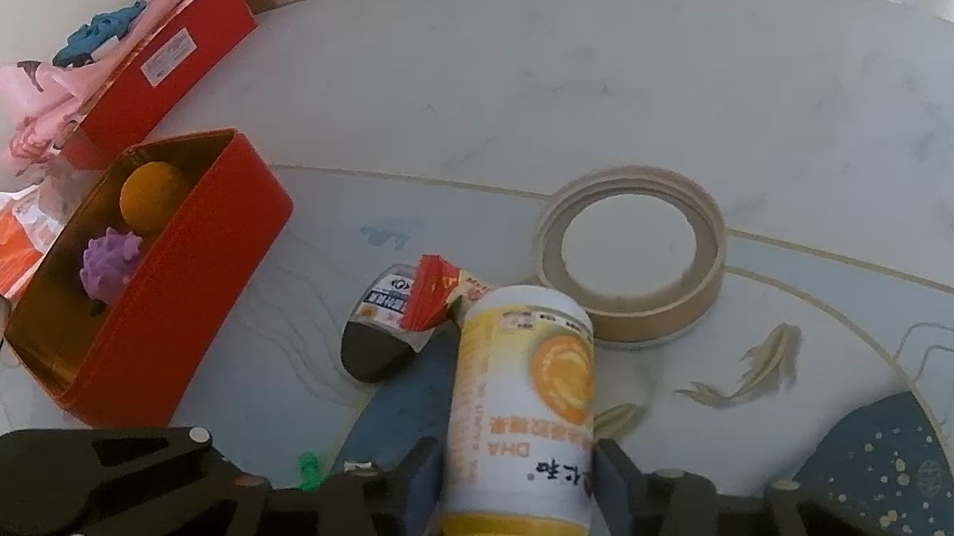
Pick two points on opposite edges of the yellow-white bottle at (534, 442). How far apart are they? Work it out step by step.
Actual span ≈ 3.7 cm
Edges: (447, 439), (592, 444)
Span in pixels = √((592 - 447)² + (444 - 439)²) = 145 px
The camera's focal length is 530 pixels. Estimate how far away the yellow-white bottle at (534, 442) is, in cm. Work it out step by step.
Depth = focal length · actual span / span in pixels = 530 · 3.7 / 145 = 13.5 cm
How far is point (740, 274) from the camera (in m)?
0.201
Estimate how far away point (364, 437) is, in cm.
20.5
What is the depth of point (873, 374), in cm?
16.4
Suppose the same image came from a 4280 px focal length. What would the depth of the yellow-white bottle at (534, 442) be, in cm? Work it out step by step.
Depth = focal length · actual span / span in pixels = 4280 · 3.7 / 145 = 109.2 cm
